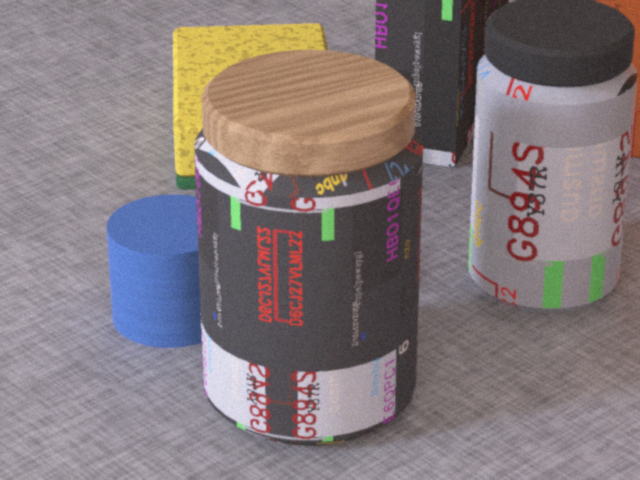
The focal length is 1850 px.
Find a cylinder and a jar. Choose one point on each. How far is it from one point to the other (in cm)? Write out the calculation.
Cylinder: pixel (156, 271), depth ≈ 69.4 cm
Jar: pixel (309, 245), depth ≈ 60.7 cm
Difference across the image ≈ 5.9 cm
Depth difference = 69.4 − 60.7 = 8.7 cm
Distance = √(difference across the image² + depth difference²) = √(5.9² + 8.7²) = 10.5 cm
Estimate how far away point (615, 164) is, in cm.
70.2
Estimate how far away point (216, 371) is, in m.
0.654
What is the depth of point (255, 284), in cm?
62.0
